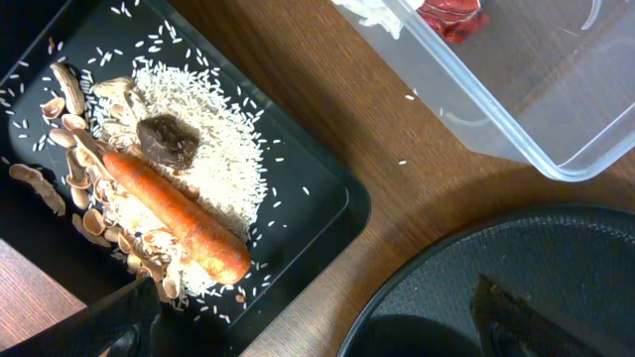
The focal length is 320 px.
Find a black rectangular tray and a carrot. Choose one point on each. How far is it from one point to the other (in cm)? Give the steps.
Black rectangular tray: pixel (320, 218), depth ≈ 25.3 cm
Carrot: pixel (214, 248), depth ≈ 22.2 cm
Difference across the image ≈ 7.5 cm
Depth difference = 25.3 - 22.2 = 3.1 cm
Distance = sqrt(difference across the image^2 + depth difference^2) = sqrt(7.5^2 + 3.1^2) = 8.1 cm
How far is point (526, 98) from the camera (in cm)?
24.8
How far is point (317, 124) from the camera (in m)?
0.245
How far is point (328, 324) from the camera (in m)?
0.266
